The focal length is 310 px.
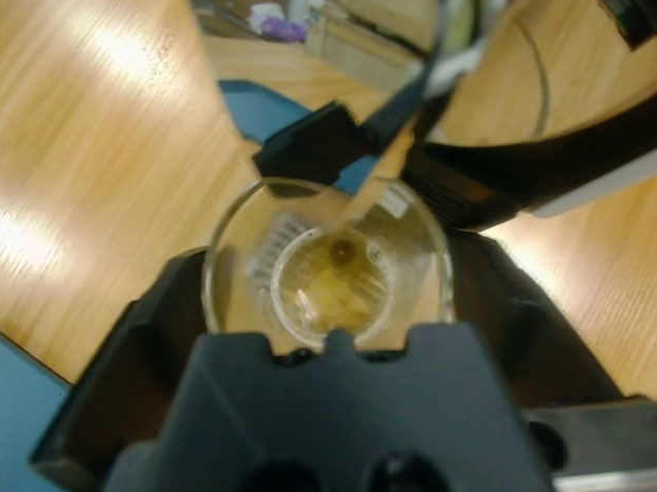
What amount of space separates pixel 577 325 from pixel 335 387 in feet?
0.67

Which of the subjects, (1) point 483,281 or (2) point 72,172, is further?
(2) point 72,172

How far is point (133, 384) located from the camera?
7.1cm

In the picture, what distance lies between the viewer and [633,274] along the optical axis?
18.6 cm

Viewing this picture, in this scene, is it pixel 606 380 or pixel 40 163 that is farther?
pixel 40 163

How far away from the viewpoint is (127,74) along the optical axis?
0.22m

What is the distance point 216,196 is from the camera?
20.5 centimetres

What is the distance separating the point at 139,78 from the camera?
0.723 ft

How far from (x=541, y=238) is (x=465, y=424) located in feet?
0.63

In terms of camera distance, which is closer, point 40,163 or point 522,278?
point 522,278

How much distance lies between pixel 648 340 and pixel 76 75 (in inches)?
16.32

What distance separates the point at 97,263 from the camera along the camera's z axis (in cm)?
20.0

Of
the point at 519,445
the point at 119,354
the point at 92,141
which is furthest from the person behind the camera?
the point at 92,141

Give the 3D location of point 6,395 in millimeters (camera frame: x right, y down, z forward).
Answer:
(-203, 94, 187)

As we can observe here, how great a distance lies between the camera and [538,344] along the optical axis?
73 millimetres

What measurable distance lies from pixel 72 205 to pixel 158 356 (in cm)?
18.6

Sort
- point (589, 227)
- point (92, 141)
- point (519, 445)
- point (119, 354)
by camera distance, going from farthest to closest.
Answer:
point (92, 141), point (589, 227), point (119, 354), point (519, 445)

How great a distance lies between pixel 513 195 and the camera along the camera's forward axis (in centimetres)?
7.5

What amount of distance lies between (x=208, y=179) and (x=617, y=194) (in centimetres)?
26.6

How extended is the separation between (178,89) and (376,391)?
0.24 metres

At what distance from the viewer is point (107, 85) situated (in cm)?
22.0

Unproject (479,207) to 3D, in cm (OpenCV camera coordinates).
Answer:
(4.2, -1.1, 8.5)

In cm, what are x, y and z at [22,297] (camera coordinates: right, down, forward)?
(-19.7, 3.3, 19.8)
